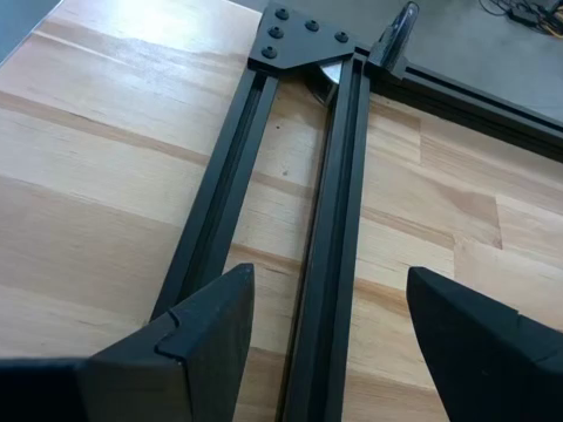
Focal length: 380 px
Of the pair the spot at pixel (318, 88) and the spot at pixel (36, 82), the one farther out is the spot at pixel (318, 88).
Of the two, the spot at pixel (294, 271) and the spot at pixel (269, 393), the one nearest the camera is the spot at pixel (269, 393).
Seen from the camera, the spot at pixel (241, 300) lies at a depth of 8.8 cm.
